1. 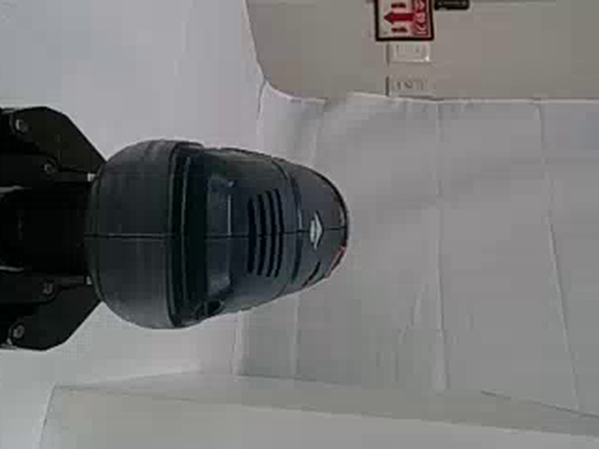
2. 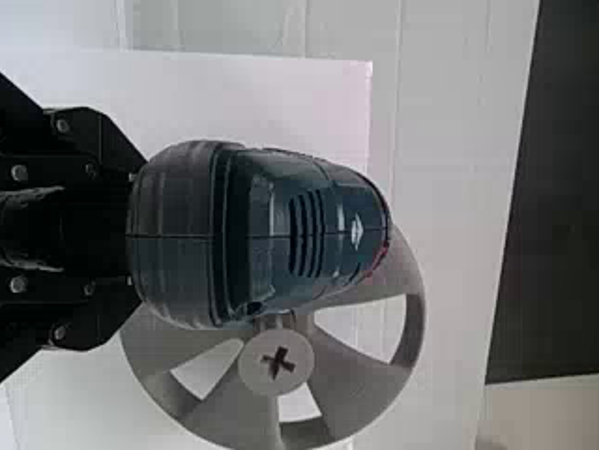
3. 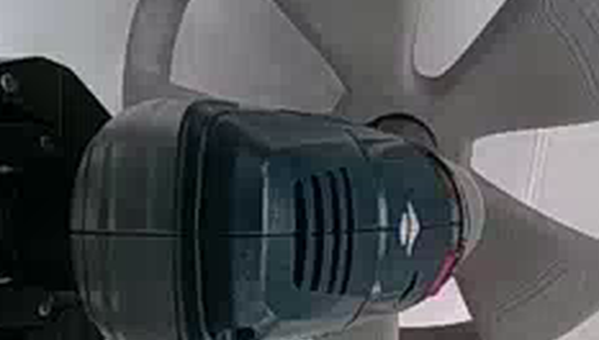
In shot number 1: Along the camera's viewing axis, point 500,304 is 31.9in out.
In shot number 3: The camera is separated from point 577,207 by 39.6in.
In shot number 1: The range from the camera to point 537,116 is 37.4in.
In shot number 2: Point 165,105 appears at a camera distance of 16.0in.
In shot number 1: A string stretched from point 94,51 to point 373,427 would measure 12.5in.
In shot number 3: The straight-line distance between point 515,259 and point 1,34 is 13.1in.
